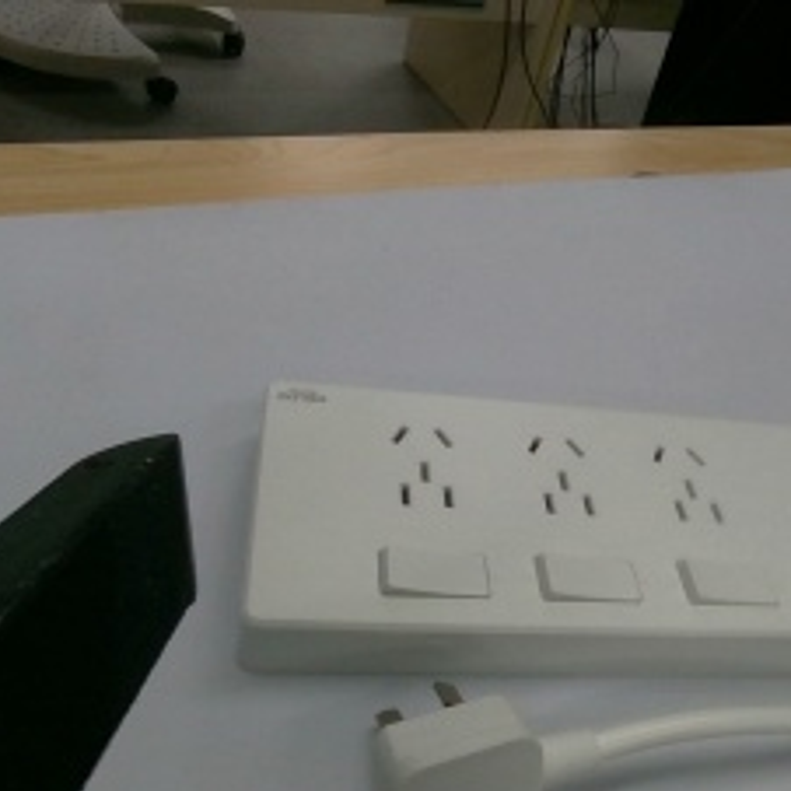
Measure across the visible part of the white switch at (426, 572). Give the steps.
True size ~ 3.0 cm
Endpoints: (379, 572), (488, 572)
Apparent size = 488 - 379 = 109 px
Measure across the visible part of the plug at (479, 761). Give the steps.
True size ~ 3.6 cm
Endpoints: (376, 761), (540, 761)
Apparent size = 540 - 376 = 164 px
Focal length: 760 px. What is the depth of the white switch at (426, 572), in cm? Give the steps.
Depth = focal length * true size / apparent size = 760 * 3.0 / 109 = 20.9 cm
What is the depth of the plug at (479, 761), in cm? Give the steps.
Depth = focal length * true size / apparent size = 760 * 3.6 / 164 = 16.7 cm
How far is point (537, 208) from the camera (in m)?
0.41
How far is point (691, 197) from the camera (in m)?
0.45
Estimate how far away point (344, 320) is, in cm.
30.5
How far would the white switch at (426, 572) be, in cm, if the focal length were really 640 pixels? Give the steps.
Depth = focal length * true size / apparent size = 640 * 3.0 / 109 = 17.6 cm
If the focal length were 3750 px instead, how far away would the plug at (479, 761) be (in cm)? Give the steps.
Depth = focal length * true size / apparent size = 3750 * 3.6 / 164 = 82.3 cm
